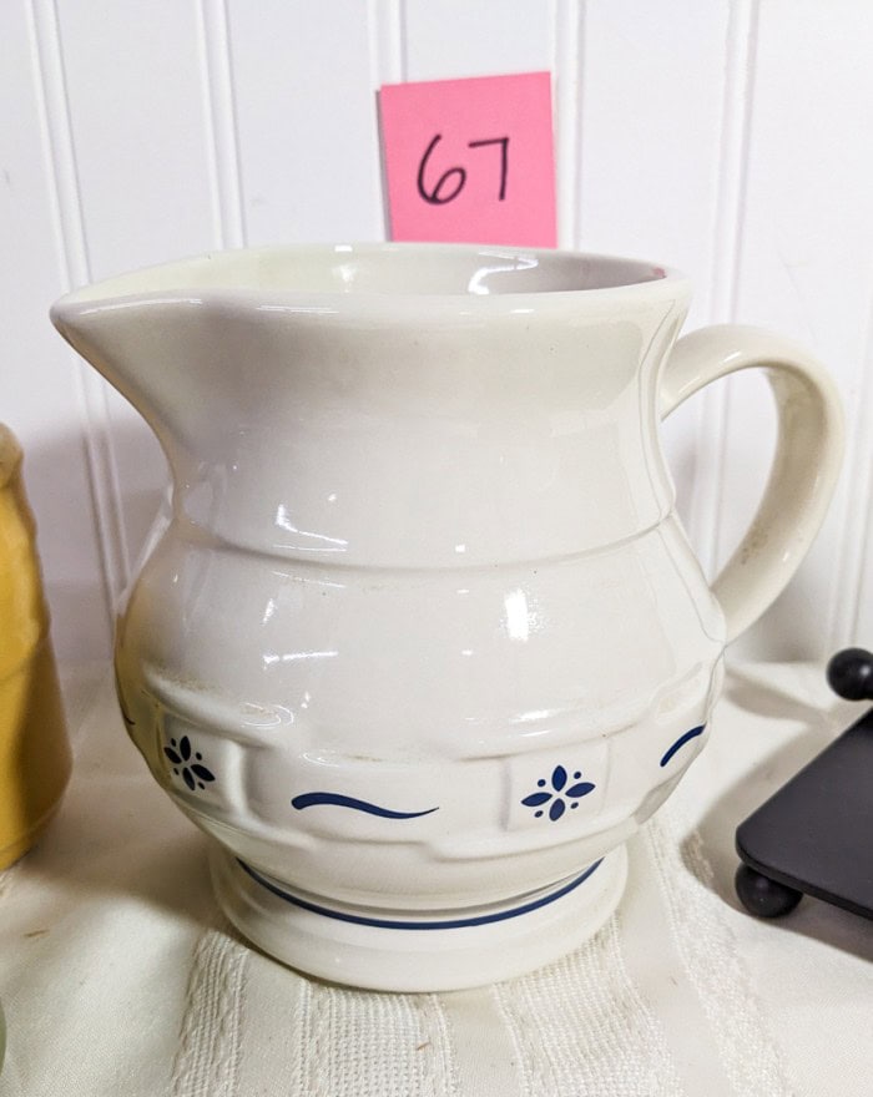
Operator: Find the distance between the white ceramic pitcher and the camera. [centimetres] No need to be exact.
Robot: 33 cm
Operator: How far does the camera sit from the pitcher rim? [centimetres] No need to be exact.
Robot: 31 cm
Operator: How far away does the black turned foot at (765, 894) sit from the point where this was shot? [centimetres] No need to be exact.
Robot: 39 cm
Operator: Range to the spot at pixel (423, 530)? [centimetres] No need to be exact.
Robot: 32 cm
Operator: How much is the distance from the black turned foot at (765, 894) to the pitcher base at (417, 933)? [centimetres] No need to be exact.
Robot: 9 cm
